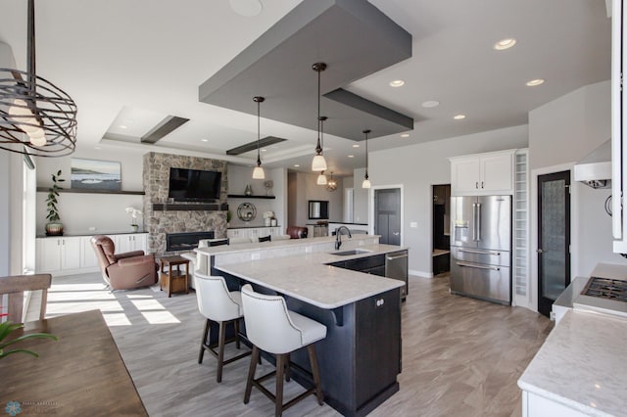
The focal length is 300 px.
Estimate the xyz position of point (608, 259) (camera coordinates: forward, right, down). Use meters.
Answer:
(3.35, 3.28, 0.57)

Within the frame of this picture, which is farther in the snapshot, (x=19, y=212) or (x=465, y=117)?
(x=465, y=117)

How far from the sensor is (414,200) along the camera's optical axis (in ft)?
21.5

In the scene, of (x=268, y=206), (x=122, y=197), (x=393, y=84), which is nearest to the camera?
(x=393, y=84)

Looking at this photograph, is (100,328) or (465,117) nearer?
(100,328)

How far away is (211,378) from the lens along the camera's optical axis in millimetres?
2627

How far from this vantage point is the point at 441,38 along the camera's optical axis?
2.56 m

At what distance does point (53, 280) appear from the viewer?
5988 millimetres

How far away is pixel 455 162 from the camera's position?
5312mm

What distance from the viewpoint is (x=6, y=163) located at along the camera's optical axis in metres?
2.48

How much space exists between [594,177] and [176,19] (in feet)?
9.59

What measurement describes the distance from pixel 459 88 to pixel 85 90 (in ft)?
14.7

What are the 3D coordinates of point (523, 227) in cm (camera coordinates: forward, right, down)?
(467, 326, 30)

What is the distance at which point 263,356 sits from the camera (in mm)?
3020

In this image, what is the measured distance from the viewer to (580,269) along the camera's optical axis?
11.7 ft

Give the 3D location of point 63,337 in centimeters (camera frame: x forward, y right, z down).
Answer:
(166, -138, 71)

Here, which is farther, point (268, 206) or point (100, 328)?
point (268, 206)

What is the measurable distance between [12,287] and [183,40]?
2196mm

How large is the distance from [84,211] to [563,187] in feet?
30.4

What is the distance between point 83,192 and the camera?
699 cm

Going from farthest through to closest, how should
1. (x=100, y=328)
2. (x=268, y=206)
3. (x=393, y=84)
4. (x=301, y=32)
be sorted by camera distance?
1. (x=268, y=206)
2. (x=393, y=84)
3. (x=301, y=32)
4. (x=100, y=328)

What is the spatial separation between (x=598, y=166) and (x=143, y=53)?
3504 millimetres

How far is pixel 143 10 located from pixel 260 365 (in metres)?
3.13
